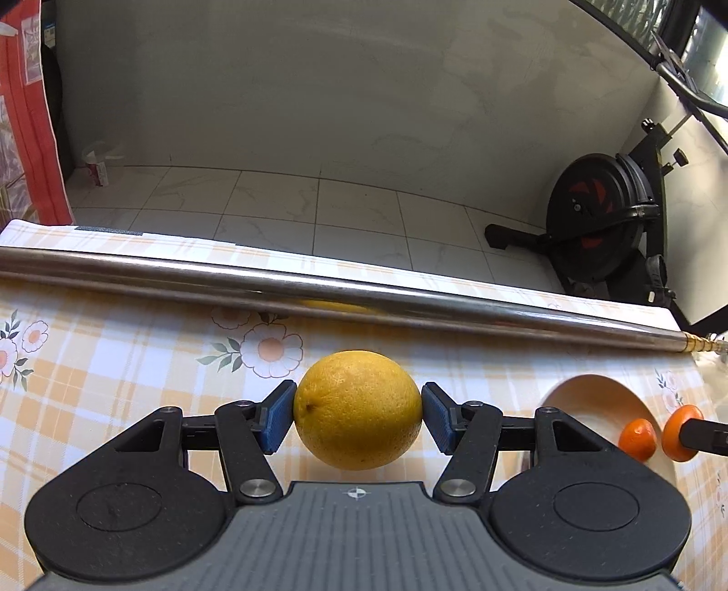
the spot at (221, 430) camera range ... 8.3 centimetres.
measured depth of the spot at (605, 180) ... 85.7 centimetres.
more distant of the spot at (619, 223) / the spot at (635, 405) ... The spot at (619, 223).
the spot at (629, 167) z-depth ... 75.0 centimetres.
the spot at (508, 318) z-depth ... 23.9 centimetres.
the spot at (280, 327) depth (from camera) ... 21.5 centimetres.
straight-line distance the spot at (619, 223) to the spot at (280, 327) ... 106.9 centimetres.
